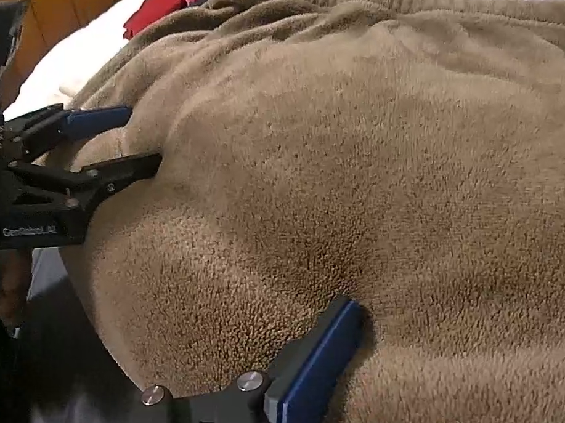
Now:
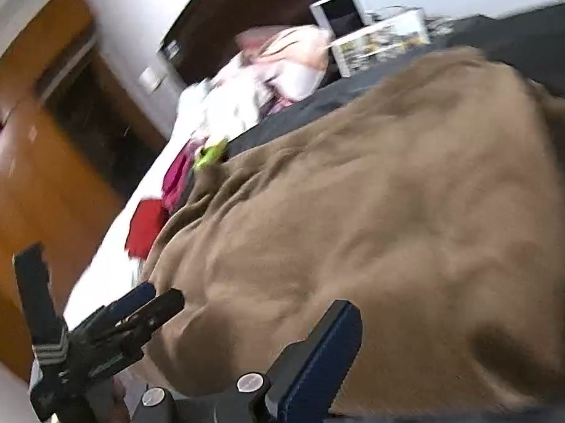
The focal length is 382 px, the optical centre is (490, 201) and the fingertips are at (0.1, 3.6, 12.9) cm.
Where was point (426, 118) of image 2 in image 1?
out of view
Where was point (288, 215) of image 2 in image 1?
[340, 106]
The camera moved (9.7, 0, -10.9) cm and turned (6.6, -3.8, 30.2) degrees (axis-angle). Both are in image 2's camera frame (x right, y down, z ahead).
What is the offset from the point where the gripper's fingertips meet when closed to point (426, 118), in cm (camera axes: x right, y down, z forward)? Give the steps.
In image 1: out of view, so can't triangulate
Depth by eye ≈ 27.6 cm
Right of the camera ≈ -4.8 cm
Down from the camera ≈ -6.2 cm
From the fingertips = (right, down, depth) − fingertips = (-4.8, -6.2, 27.6) − (0.1, 3.6, 12.9) = (-4.9, -9.8, 14.7) cm
Between the fingers? no
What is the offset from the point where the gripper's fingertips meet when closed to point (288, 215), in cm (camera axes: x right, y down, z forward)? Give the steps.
In image 1: (340, 106)
Lens distortion: too large to triangulate
Depth by eye ≈ 26.8 cm
Right of the camera ≈ -15.9 cm
Down from the camera ≈ 1.1 cm
From the fingertips = (right, down, depth) − fingertips = (-15.9, 1.1, 26.8) − (0.1, 3.6, 12.9) = (-16.0, -2.5, 13.9) cm
Between the fingers? no
